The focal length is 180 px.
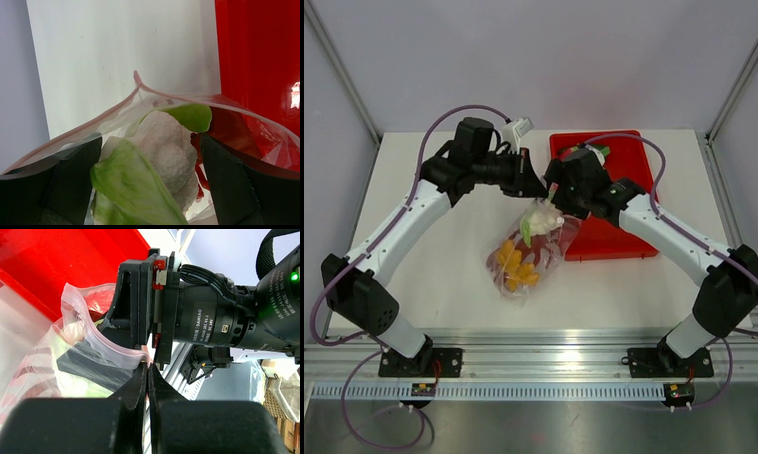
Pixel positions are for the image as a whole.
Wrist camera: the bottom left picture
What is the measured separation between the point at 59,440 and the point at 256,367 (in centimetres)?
102.8

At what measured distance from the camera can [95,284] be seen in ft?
1.388

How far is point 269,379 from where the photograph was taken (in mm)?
982

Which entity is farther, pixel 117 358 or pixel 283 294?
pixel 117 358

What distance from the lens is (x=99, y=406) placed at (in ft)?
0.110

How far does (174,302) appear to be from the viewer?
135 millimetres

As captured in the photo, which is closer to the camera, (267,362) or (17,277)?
(17,277)

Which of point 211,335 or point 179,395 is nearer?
point 179,395

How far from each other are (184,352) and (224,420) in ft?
1.863

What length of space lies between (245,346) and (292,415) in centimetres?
122.6

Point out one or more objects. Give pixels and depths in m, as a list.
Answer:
- pink zipper (117, 351): 0.141 m

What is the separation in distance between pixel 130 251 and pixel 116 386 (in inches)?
16.12

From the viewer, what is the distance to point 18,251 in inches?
13.23

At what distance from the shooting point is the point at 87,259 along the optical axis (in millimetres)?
417

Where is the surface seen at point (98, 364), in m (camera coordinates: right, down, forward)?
(-0.045, 0.018, 0.155)

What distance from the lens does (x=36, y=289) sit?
0.348m

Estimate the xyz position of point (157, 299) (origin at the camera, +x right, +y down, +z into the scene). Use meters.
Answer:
(0.006, -0.033, 0.138)

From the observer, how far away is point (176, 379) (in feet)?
1.821
